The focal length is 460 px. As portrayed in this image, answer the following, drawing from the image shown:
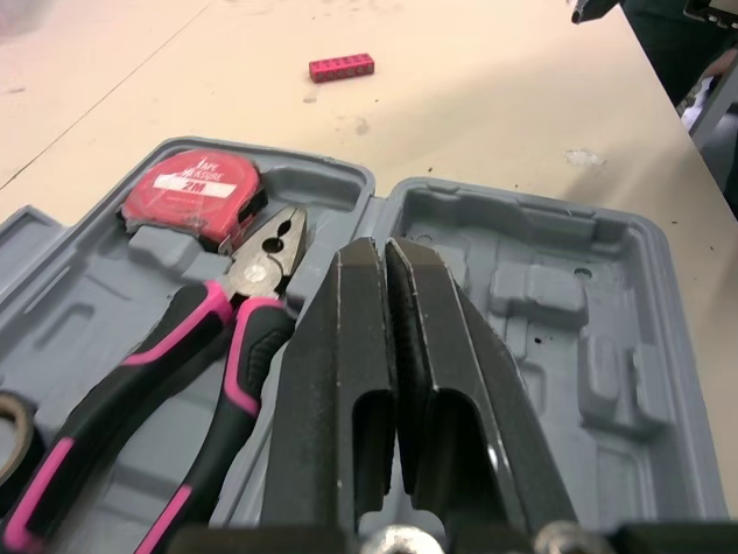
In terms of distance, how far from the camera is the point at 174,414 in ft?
0.505

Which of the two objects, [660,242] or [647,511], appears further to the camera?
[660,242]

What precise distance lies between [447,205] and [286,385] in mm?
155

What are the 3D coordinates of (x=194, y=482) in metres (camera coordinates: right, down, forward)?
(-0.050, 0.058, 0.128)

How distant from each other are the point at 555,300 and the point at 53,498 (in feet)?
0.568

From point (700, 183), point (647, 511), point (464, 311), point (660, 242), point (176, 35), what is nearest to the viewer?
point (464, 311)

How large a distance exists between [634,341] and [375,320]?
141mm

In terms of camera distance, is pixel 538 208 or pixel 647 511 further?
pixel 538 208

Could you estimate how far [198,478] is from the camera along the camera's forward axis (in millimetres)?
128

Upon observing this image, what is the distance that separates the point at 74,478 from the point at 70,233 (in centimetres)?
10.7

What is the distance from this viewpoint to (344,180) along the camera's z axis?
0.694ft

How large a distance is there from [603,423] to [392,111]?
0.234 meters

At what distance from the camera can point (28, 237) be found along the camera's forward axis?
0.662 ft

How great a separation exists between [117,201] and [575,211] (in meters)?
0.203

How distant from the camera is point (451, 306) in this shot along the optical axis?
0.069 metres

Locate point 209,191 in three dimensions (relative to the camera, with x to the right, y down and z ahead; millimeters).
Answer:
(-72, -38, 203)

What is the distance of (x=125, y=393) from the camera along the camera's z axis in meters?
0.144

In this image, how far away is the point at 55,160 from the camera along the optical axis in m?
0.305

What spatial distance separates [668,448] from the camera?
13.4cm

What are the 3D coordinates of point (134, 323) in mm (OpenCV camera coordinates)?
(-95, 19, 182)

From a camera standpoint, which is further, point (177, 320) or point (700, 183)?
point (700, 183)

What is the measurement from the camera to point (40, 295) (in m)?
0.180

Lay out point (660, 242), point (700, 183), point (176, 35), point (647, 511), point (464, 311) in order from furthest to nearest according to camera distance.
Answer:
point (176, 35), point (700, 183), point (660, 242), point (647, 511), point (464, 311)
